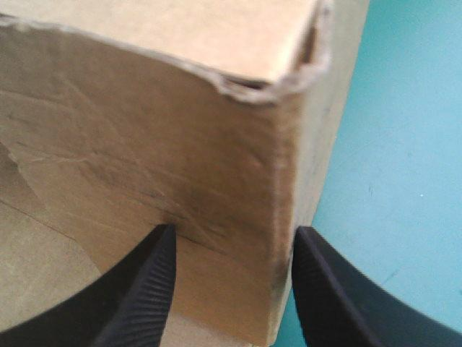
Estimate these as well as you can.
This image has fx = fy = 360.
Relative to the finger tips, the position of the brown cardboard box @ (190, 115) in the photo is higher.
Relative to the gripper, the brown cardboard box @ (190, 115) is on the left.
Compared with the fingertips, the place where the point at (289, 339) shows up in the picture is lower.
